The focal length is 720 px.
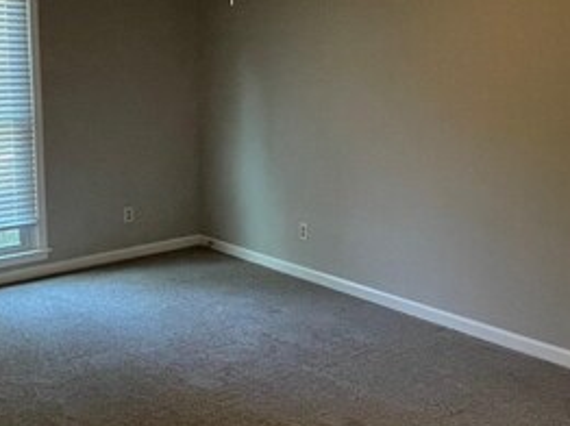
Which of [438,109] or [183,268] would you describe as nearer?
[438,109]

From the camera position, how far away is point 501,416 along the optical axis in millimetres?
3150

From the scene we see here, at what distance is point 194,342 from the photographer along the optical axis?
391 centimetres

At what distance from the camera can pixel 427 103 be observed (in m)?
4.01

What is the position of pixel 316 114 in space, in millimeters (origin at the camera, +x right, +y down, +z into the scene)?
(202, -656, 4685)

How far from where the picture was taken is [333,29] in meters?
4.45

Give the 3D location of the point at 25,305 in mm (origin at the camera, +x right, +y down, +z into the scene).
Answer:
(-1606, 559, 4456)

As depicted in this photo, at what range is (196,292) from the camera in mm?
4707

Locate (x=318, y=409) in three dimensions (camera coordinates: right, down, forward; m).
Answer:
(0.14, 0.84, 3.19)

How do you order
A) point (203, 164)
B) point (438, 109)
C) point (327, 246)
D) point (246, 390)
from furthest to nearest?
point (203, 164) → point (327, 246) → point (438, 109) → point (246, 390)

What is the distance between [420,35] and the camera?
13.0 ft

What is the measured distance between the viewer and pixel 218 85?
214 inches

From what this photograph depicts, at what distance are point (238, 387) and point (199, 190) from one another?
265 cm

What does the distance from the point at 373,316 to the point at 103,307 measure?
163cm

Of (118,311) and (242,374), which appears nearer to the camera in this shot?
(242,374)

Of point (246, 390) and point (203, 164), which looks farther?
point (203, 164)

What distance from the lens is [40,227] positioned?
4.96 m

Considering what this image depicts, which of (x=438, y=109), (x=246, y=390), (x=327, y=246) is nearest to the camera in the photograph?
(x=246, y=390)

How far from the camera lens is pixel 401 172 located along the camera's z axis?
13.9 feet

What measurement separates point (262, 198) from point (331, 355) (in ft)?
5.78

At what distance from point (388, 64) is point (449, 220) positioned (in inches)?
38.1

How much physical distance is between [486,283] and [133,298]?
7.02 ft

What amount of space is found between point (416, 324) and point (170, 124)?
2.50 meters
